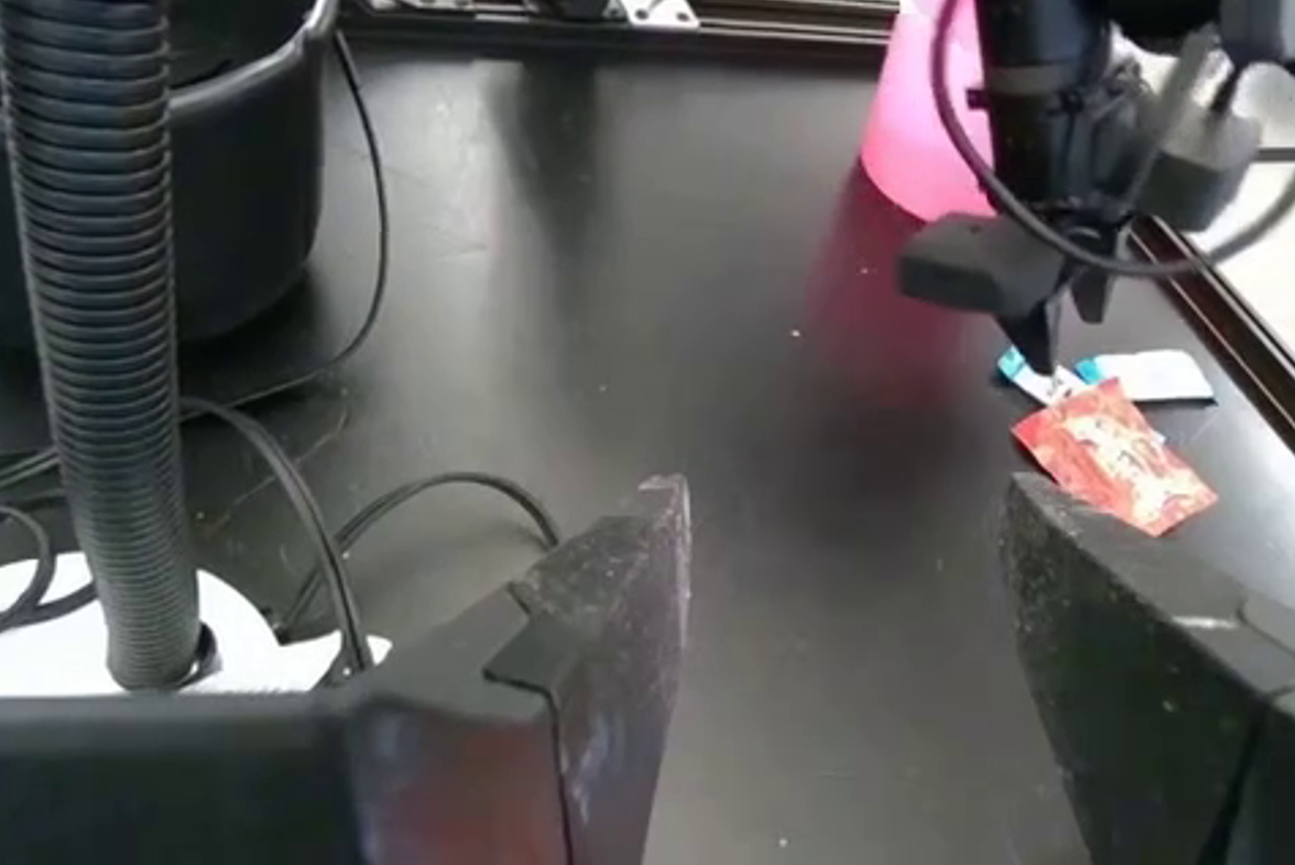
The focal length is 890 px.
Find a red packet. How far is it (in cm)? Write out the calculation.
Location: (1086, 437)
Edge pixels: (1059, 402), (1169, 527)
Span in the image = sqrt((1169 - 1059)^2 + (527 - 402)^2) = 167 px
True span: about 8.3 cm
Distance = focal length * true span / span in the image = 890 * 8.3 / 167 = 44.2 cm
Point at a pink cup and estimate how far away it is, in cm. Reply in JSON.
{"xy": [911, 159], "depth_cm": 54.4}
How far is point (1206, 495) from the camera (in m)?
0.462
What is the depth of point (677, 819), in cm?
29.9
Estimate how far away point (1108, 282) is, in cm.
47.2
